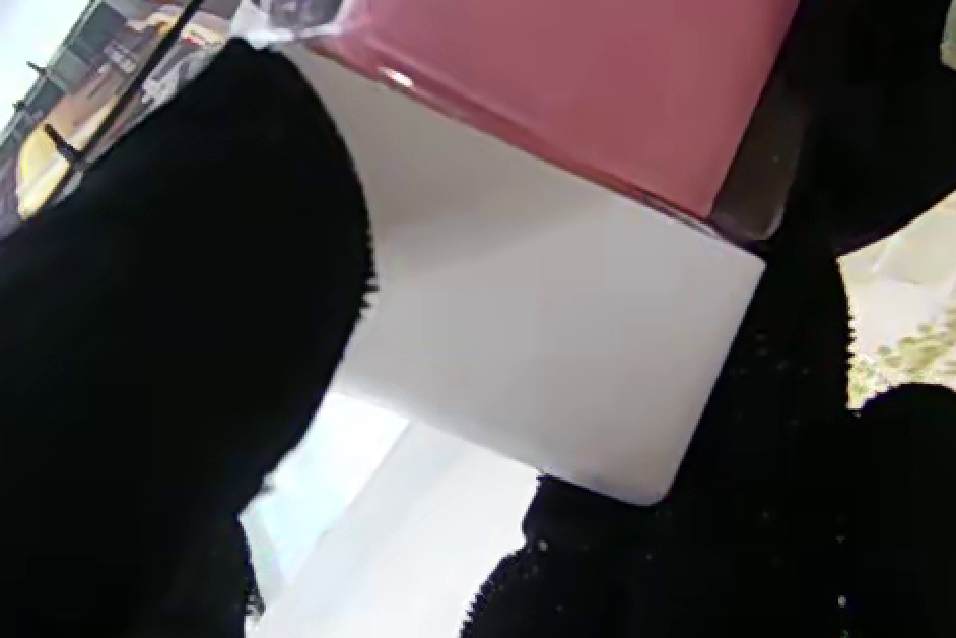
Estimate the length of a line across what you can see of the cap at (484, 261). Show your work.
Actual size: about 2.7 cm
Endpoints: (412, 419), (532, 157)
Size in the image = sqrt((532 - 412)^2 + (419 - 157)^2) = 288 px
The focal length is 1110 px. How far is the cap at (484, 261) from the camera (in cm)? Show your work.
Distance = focal length * actual size / size in the image = 1110 * 2.7 / 288 = 10.4 cm
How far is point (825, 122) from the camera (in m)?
0.114
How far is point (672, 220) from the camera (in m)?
0.108
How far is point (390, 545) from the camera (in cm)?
108.6
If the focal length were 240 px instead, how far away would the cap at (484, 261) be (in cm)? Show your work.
Distance = focal length * actual size / size in the image = 240 * 2.7 / 288 = 2.2 cm
